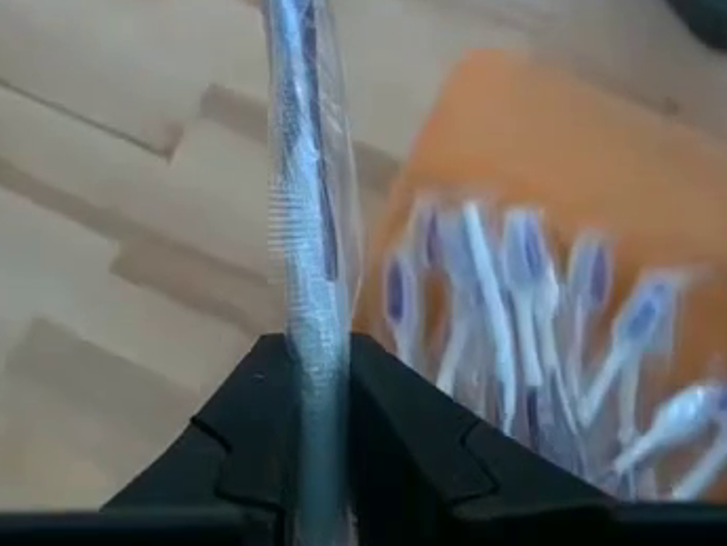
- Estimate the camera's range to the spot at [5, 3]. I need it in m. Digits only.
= 0.309
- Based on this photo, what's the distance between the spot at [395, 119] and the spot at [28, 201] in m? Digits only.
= 0.169
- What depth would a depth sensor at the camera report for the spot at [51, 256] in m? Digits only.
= 0.284
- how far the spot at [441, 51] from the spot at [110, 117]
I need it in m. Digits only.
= 0.156
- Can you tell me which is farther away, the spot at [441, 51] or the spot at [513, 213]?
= spot at [441, 51]
